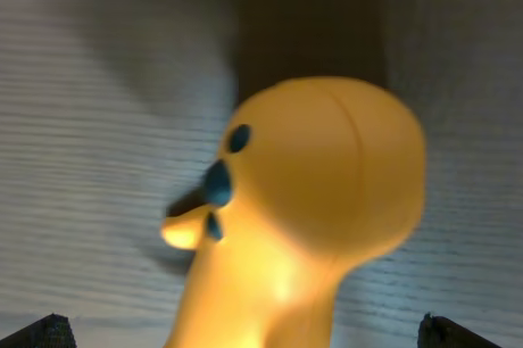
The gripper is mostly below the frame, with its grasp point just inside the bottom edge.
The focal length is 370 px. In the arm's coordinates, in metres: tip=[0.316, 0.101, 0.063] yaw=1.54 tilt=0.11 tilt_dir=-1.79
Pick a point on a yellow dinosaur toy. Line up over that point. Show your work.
Yellow dinosaur toy: at (315, 176)
Going straight down, the gripper lands at: (246, 291)
Gap right in the picture ~ 0.018 m
Gap up in the picture ~ 0.039 m
Picture right, in the arm's axes = (cos(yaw), sin(yaw)) = (cos(1.54), sin(1.54)) = (0.031, 1.000)
Picture up, in the arm's axes = (-sin(yaw), cos(yaw)) = (-1.000, 0.031)
Move = gap right * picture right + gap up * picture up = 0.018 * (0.031, 1.000) + 0.039 * (-1.000, 0.031) = (-0.038, 0.019) m
Target = tip + move = (0.316, 0.101) + (-0.038, 0.019) = (0.278, 0.120) m
Distance to move = sqrt((-0.038)**2 + 0.019**2) = 0.042 m
Lined up before the move (within 0.02 m)? 0.042 >= 0.02, so no
